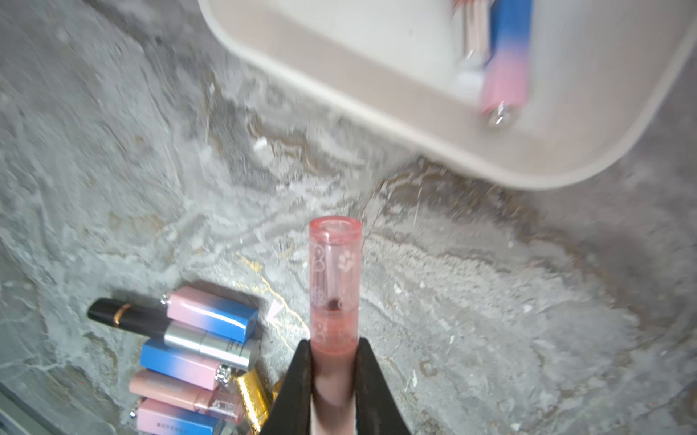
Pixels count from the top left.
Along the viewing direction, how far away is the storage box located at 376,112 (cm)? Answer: I'd say 12.7 centimetres.
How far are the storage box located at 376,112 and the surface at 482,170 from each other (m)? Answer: It's about 0.060 metres.
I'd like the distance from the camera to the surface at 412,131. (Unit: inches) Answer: About 4.9 inches from the camera.
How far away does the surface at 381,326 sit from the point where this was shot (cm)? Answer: About 19.8 centimetres.
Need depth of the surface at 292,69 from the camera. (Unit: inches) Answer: Estimated at 5.2 inches.
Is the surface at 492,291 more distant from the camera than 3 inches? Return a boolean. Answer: true
